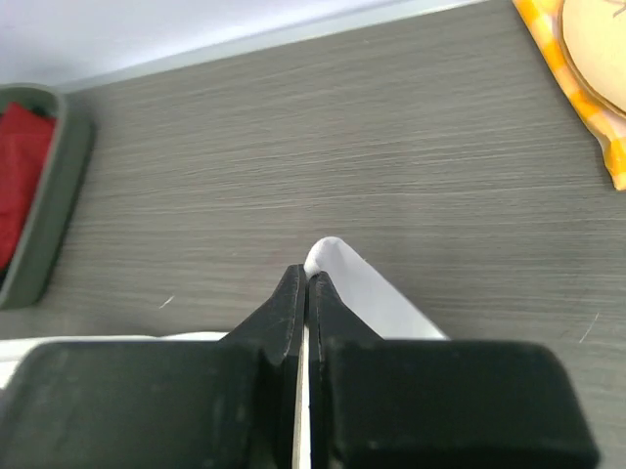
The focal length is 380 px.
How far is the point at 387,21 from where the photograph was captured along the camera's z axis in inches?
16.54

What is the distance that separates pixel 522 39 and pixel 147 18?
1.460 feet

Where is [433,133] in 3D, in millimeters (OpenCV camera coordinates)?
(117, -99, 375)

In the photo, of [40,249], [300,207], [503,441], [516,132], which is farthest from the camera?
[40,249]

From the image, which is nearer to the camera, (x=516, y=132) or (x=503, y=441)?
(x=503, y=441)

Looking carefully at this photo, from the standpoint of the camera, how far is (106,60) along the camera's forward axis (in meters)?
0.59

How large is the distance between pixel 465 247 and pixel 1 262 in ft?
1.93

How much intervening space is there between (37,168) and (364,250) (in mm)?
476

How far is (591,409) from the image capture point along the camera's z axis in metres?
0.28

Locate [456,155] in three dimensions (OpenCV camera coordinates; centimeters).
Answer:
(13.4, -7.4, 36.2)

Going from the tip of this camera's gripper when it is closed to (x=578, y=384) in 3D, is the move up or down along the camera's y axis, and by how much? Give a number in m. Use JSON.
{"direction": "down", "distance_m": 0.097}

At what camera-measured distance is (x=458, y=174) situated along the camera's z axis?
0.36 meters

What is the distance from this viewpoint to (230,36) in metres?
0.51

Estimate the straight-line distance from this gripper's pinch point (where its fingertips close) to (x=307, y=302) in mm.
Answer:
40

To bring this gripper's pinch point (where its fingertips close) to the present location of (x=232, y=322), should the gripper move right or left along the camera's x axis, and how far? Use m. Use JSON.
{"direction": "left", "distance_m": 0.088}

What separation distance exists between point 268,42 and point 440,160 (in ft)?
0.90

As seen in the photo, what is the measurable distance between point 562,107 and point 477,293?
17.9 centimetres

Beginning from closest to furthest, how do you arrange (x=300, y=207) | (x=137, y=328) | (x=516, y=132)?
(x=516, y=132) → (x=300, y=207) → (x=137, y=328)

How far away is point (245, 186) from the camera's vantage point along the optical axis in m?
0.45

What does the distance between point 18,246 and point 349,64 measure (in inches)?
19.63

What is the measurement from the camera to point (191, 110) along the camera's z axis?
1.690 ft

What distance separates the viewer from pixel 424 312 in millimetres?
344

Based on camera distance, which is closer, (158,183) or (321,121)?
(321,121)

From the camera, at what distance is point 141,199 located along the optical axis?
0.52 meters

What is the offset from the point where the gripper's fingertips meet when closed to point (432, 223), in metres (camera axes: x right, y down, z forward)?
(0.113, -0.028, 0.209)

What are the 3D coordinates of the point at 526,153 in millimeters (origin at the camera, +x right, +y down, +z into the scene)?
(188, -71, 337)

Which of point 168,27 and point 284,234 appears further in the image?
point 168,27
